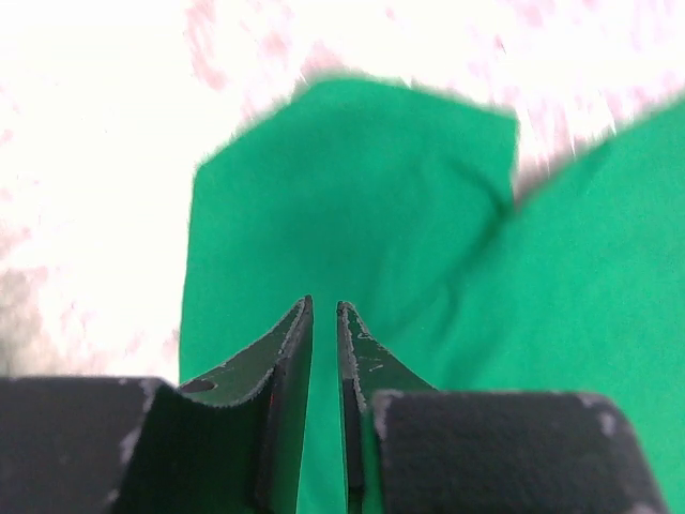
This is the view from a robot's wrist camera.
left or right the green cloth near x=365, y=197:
right
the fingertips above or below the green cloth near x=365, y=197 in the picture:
below
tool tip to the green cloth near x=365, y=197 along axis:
9 centimetres
